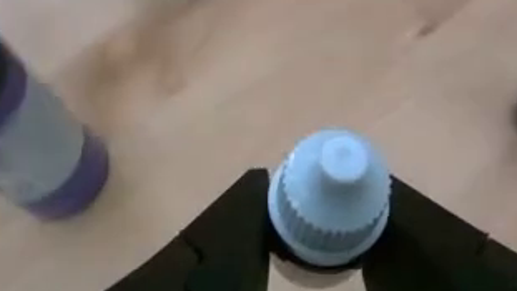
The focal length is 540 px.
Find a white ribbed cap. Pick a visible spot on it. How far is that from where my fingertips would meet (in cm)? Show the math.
Where the fingertips would meet: at (296, 190), depth: about 11.0 cm
White ribbed cap: at (328, 190), depth: about 7.3 cm
Ahead = object depth - fingertip depth = 7.3 - 11.0 = -3.7 cm
Right of the fingertips: about 0.1 cm
Down from the fingertips: about -0.6 cm
Straight-line distance = sqrt(ahead^2 + right^2 + down^2) = sqrt((-3.7)^2 + 0.1^2 + (-0.6)^2) = 3.7 cm
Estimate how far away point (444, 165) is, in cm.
17.9
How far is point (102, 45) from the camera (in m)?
0.228
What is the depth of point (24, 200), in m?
0.174
